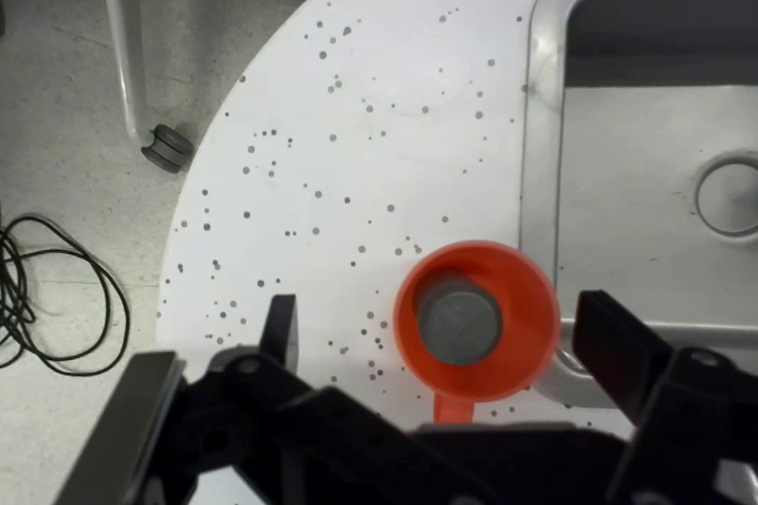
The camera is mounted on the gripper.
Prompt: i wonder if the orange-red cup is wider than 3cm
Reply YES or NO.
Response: YES

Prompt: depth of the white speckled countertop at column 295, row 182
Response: 23.1cm

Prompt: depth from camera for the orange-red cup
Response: 19.0cm

